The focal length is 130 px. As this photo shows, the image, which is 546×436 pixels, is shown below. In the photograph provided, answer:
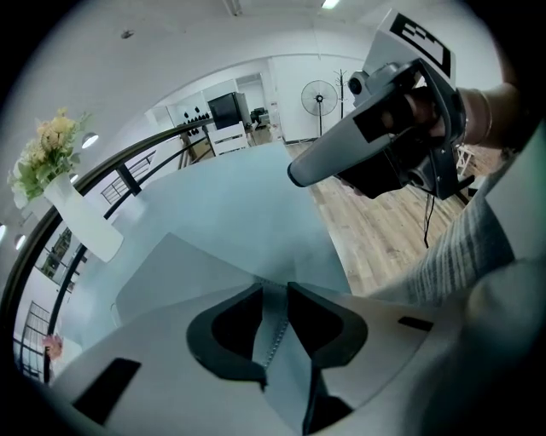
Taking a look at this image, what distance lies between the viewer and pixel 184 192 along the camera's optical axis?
31.6cm

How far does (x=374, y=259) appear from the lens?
787 millimetres

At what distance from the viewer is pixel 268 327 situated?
8.6 cm

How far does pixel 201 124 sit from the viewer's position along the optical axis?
1313 mm

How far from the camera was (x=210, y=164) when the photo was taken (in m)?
0.457

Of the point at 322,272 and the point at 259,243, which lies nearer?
the point at 322,272

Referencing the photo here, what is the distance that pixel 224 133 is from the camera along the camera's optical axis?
1064 mm

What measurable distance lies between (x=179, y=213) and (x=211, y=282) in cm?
20.3

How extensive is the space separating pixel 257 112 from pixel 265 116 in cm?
33.8

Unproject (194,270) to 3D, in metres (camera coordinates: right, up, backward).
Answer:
(-0.090, -0.059, -0.130)

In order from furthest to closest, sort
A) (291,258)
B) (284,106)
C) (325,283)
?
(284,106)
(291,258)
(325,283)

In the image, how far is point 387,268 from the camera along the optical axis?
71.1cm

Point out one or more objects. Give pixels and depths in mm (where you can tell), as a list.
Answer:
- dark screen [224, 110]: 1229 mm
- standing fan [319, 95]

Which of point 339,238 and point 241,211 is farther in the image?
point 339,238

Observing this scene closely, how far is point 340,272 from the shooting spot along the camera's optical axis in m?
0.114

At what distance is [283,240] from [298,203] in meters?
0.074

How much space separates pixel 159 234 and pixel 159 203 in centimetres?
17.8

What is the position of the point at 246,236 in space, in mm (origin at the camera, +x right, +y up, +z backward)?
(-36, -23, -169)
